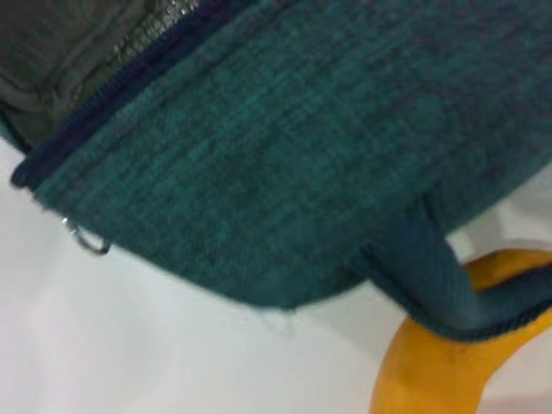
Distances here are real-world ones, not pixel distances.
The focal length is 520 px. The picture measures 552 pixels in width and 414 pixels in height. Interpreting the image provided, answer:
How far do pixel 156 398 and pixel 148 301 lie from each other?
0.044 meters

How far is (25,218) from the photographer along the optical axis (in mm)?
270

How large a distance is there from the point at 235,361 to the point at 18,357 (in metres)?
0.107

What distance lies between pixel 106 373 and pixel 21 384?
4.3cm

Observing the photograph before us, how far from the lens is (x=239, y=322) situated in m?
0.236

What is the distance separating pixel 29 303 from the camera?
0.849 feet

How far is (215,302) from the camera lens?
0.787 feet

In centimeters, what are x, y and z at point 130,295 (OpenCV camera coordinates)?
(-7.2, 4.1, 25.0)

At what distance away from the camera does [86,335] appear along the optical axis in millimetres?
250

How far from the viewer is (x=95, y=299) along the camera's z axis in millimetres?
253

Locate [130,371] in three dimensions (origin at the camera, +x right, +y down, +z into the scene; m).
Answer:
(-0.070, 0.075, 0.243)

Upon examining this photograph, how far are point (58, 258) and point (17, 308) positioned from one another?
1.21 inches

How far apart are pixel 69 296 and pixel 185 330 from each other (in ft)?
0.203

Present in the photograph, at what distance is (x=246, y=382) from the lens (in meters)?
0.232

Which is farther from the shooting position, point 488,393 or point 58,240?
point 58,240

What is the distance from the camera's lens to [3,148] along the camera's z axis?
0.284 m

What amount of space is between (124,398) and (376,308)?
0.401ft

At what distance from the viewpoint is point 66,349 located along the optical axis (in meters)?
0.251

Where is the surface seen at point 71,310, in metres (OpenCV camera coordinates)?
(-0.102, 0.049, 0.254)
